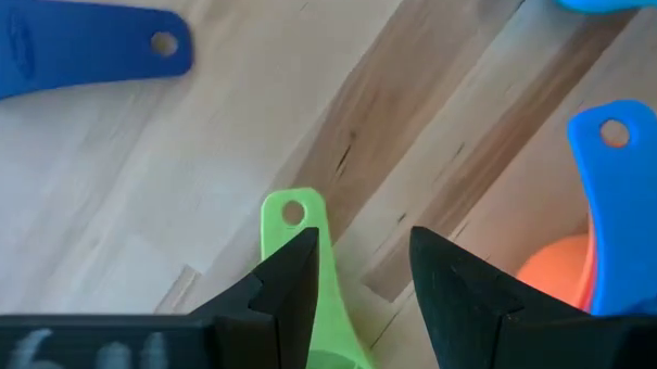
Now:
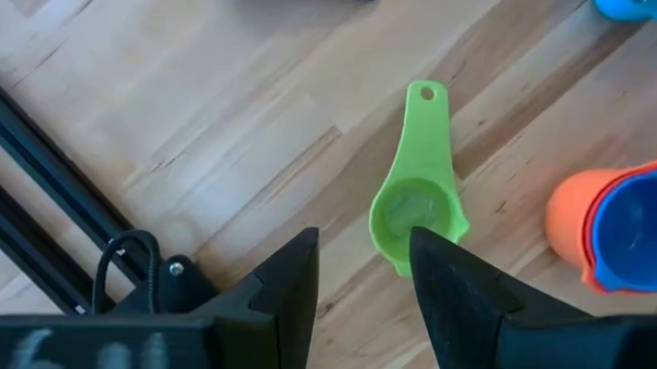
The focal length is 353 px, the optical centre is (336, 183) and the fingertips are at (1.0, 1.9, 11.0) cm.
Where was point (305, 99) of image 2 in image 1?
[134, 242]
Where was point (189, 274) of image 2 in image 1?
out of view
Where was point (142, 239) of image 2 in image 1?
out of view
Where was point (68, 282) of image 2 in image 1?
out of view
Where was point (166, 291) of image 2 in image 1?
out of view
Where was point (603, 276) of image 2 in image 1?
out of view
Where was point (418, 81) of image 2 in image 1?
[278, 192]
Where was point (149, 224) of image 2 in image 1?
out of view
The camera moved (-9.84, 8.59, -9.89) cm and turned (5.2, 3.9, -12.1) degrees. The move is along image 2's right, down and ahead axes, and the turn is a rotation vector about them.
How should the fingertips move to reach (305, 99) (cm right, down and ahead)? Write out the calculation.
Match in image 1: (134, 242)
Lens distortion: small
With the camera's turn undone = (134, 242) rotated by (-5.2, -3.9, 12.1) degrees = (86, 229)
Shift in x = 86 - 305 = -219 px
Pixels from centre = 86 - 336 = -250 px
Depth = (focal length * move right - pixels from centre * move ahead) / shift = (353 * (-9.84) - (-250) * (-9.89)) / (-219) = (-3473.52 - 2472.5) / (-219) = -5946.02 / (-219) = 27.2 cm
Right of the camera = (x - centre x) * depth / focal length = (305 - 336) * 27.2 / 353 = -2.4 cm
Down from the camera = (y - centre y) * depth / focal length = (99 - 183) * 27.2 / 353 = -6.5 cm
From the fingertips = (right, down, depth) - fingertips = (-2.4, -6.5, 27.2) - (1.0, 1.9, 11.0) = (-3.4, -8.4, 16.2) cm
Is that point where the fingertips would close? no
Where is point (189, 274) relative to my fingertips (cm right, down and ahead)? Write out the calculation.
Match in image 1: out of view, so can't triangulate
Estimated depth: about 25.7 cm
Right of the camera = (x - centre x) * depth / focal length = (189 - 336) * 25.7 / 353 = -10.7 cm
Down from the camera = (y - centre y) * depth / focal length = (274 - 183) * 25.7 / 353 = 6.6 cm
From the fingertips = (right, down, depth) - fingertips = (-10.7, 6.6, 25.7) - (1.0, 1.9, 11.0) = (-11.7, 4.7, 14.7) cm
Is that point where the fingertips would close? no
